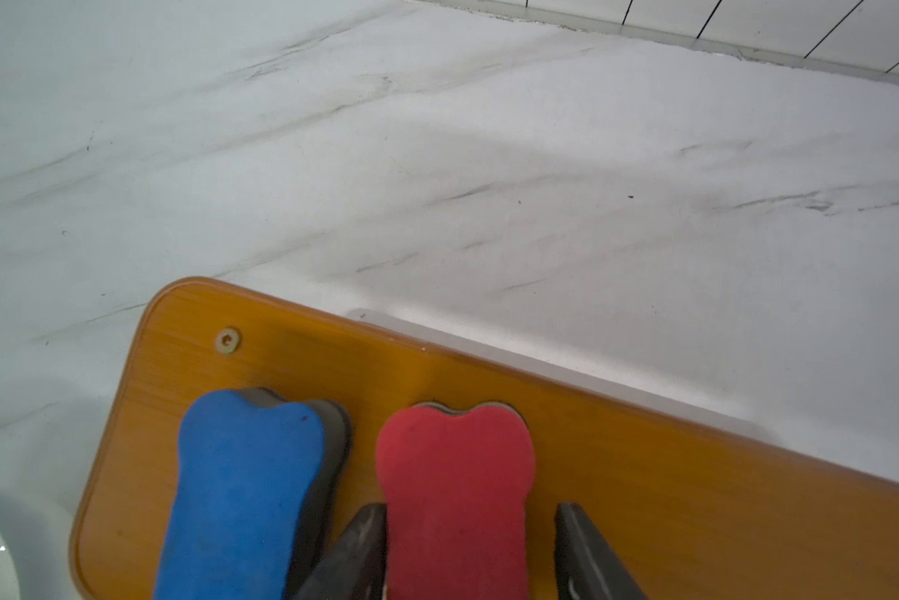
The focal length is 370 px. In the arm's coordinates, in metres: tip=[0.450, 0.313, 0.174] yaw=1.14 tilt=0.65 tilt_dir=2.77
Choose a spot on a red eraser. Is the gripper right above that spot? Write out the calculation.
Red eraser: at (457, 468)
Going straight down, the gripper lands at: (472, 524)
Error right in the picture ≈ -0.003 m
Error up in the picture ≈ 0.015 m
Picture right, in the arm's axes = (cos(yaw), sin(yaw)) = (cos(1.14), sin(1.14)) = (0.418, 0.909)
Picture up, in the arm's axes = (-sin(yaw), cos(yaw)) = (-0.909, 0.418)
Move = error right * picture right + error up * picture up = -0.003 * (0.418, 0.909) + 0.015 * (-0.909, 0.418) = (-0.015, 0.004) m
New position = tip + move = (0.450, 0.313) + (-0.015, 0.004) = (0.435, 0.317) m
Distance to move = sqrt((-0.015)^2 + 0.004^2) = 0.016 m
Lined up (within 0.02 m)? 0.016 < 0.02, so yes
